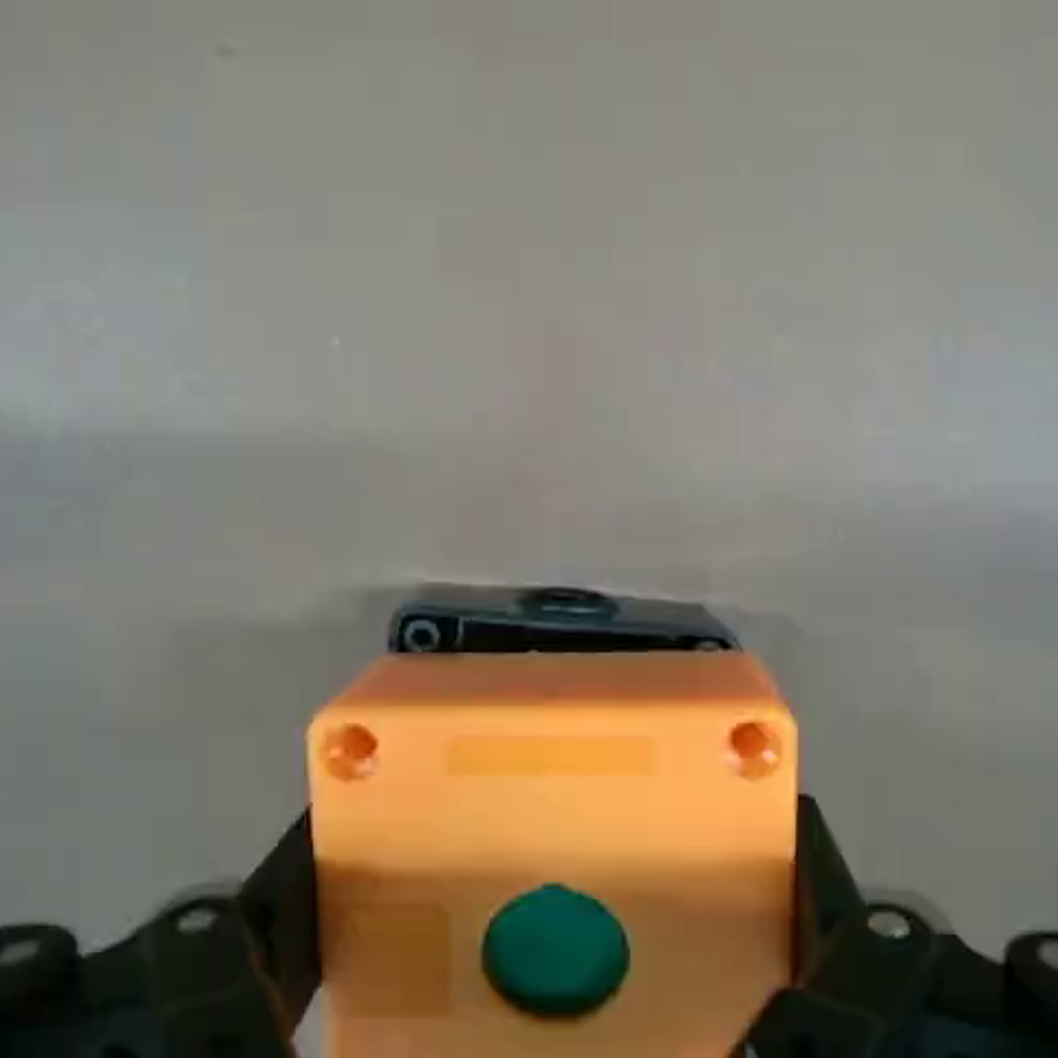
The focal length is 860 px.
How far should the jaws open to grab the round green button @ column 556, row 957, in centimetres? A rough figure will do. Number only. 2
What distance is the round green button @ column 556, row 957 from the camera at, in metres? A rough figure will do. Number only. 0.12
